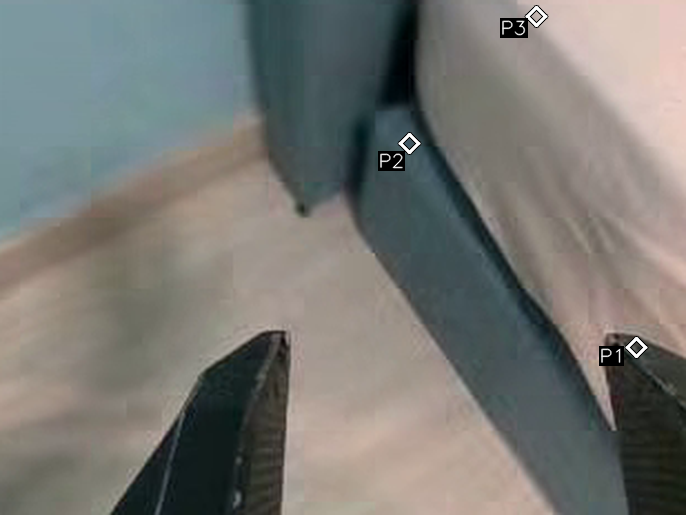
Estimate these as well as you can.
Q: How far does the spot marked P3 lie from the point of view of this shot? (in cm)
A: 48.4
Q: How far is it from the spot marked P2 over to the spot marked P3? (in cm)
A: 20.5
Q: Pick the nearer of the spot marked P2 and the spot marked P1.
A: spot marked P1
